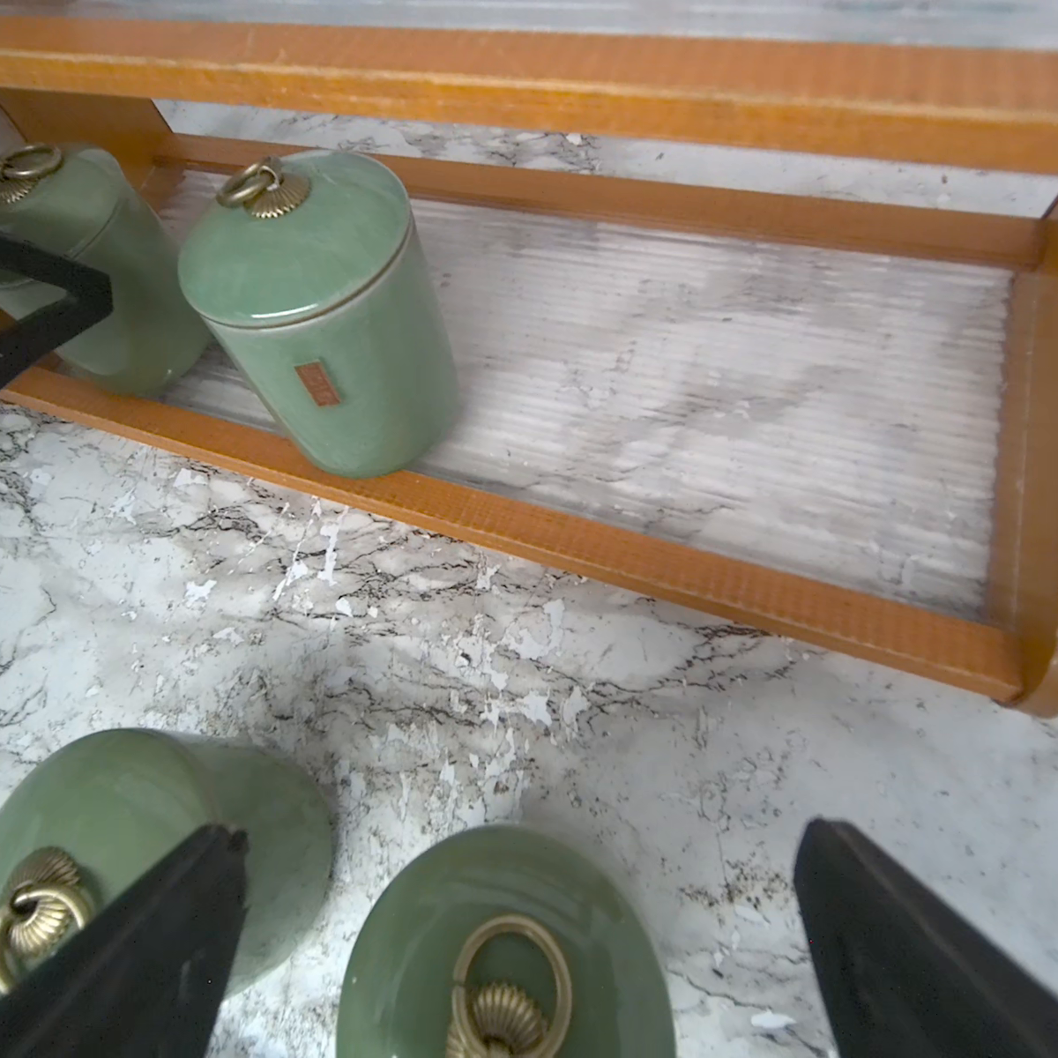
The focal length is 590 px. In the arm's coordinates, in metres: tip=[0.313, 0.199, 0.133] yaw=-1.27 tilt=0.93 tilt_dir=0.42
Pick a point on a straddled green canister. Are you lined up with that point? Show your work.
Straddled green canister: at (304, 277)
Going straight down, the gripper lands at: (564, 858)
Offset right in the picture ≈ -0.069 m
Offset up in the picture ≈ 0.144 m
Picture right, in the arm's axes = (cos(yaw), sin(yaw)) = (cos(-1.27), sin(-1.27)) = (0.296, -0.955)
Picture up, in the arm's axes = (-sin(yaw), cos(yaw)) = (0.955, 0.296)
Move = offset right × picture right + offset up × picture up = -0.069 × (0.296, -0.955) + 0.144 × (0.955, 0.296) = (0.117, 0.109) m
Target = tip + move = (0.313, 0.199) + (0.117, 0.109) = (0.430, 0.308) m
Distance to move = √(0.117² + 0.109²) = 0.160 m
Lined up (within 0.02 m)? 0.160 ≥ 0.02, so no
